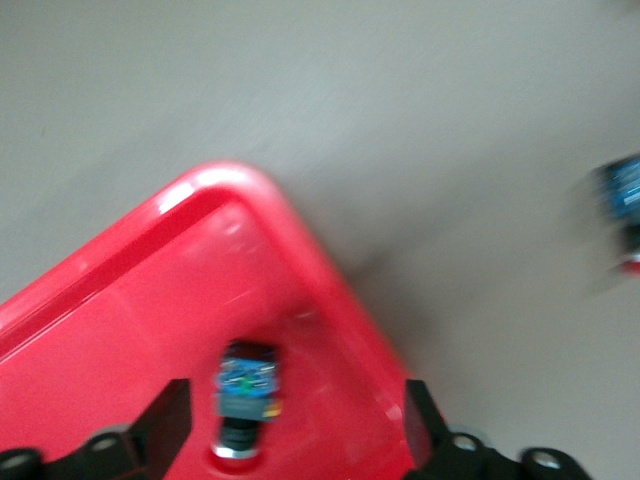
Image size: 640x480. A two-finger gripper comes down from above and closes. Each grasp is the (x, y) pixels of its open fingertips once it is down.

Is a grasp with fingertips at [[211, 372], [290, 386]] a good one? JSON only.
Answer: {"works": true}

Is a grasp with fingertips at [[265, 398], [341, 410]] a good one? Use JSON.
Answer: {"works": false, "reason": "finger_hits_object"}

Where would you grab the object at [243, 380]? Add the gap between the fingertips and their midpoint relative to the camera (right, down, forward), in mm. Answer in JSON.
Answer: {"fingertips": [[206, 388], [294, 393]], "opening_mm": 57, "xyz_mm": [-48, 96, 254]}

